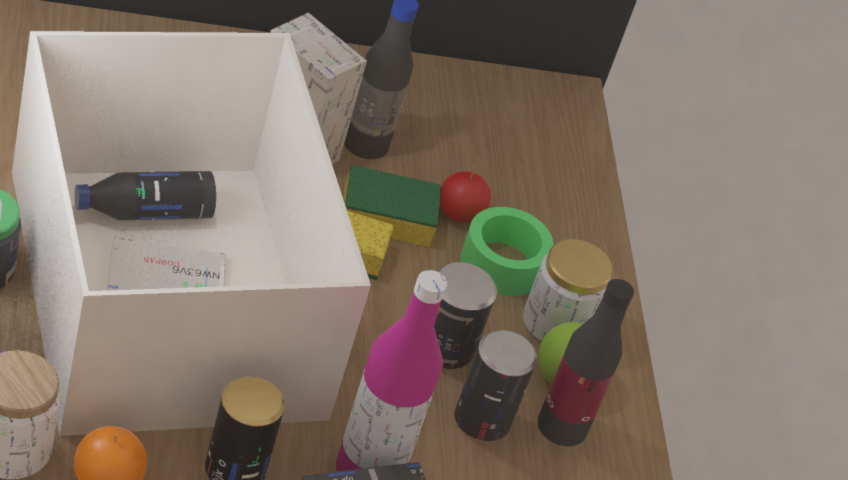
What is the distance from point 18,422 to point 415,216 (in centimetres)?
61.9

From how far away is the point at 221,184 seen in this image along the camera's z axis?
2.574 meters

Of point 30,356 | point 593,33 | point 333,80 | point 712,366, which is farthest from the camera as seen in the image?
point 712,366

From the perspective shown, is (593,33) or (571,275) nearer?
(571,275)

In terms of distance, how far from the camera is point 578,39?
285.0cm

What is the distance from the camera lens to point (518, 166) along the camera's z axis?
2.727 m

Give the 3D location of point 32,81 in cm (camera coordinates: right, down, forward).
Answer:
(-43.5, -17.6, 235.6)

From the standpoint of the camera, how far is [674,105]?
157.88 inches

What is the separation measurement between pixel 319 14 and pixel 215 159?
0.319 m

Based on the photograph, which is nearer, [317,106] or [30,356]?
[30,356]

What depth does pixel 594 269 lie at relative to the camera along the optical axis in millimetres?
2463

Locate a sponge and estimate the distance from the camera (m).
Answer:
(395, 202), 2.566 m

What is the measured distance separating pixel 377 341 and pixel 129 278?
0.375 metres

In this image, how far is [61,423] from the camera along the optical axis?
2240 mm

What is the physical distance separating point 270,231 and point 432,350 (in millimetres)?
439

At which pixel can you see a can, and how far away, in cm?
(245, 430), 217.4 cm

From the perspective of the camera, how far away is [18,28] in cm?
269.4

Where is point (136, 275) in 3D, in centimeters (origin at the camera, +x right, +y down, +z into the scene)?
(-32.9, 4.1, 242.3)

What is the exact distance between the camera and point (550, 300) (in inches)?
97.04
